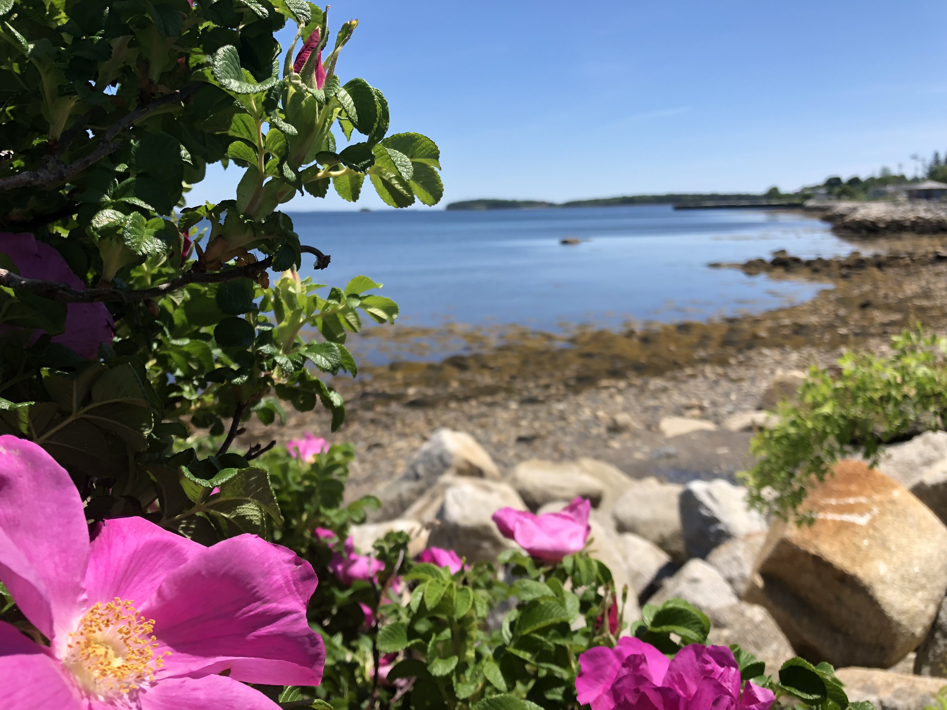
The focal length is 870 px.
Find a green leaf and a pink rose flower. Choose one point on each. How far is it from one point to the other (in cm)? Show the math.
Green leaf: pixel (237, 74), depth ≈ 40.2 cm
Pink rose flower: pixel (547, 529), depth ≈ 68.1 cm
Offset in the image plane ≈ 31.6 cm
Depth offset = 68.1 - 40.2 = 27.9 cm
Distance = √(offset in the image plane² + depth offset²) = √(31.6² + 27.9²) = 42.2 cm
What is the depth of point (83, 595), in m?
0.352
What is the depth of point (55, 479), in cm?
33.8
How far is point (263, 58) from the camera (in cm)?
43.5
